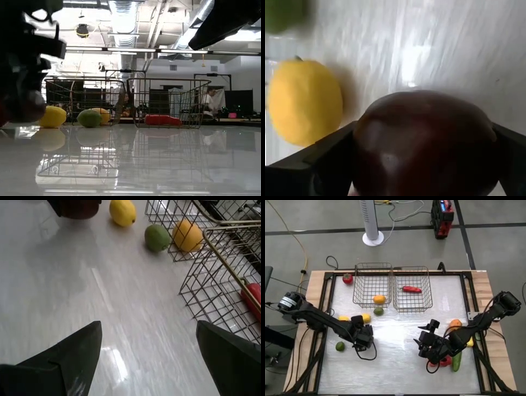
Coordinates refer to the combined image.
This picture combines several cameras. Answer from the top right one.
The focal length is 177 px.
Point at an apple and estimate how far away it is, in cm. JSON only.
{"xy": [423, 143], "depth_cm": 6.9}
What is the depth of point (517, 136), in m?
0.081
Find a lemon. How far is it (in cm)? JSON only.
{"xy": [303, 103], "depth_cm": 11.2}
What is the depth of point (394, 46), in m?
0.141
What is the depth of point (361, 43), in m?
0.147
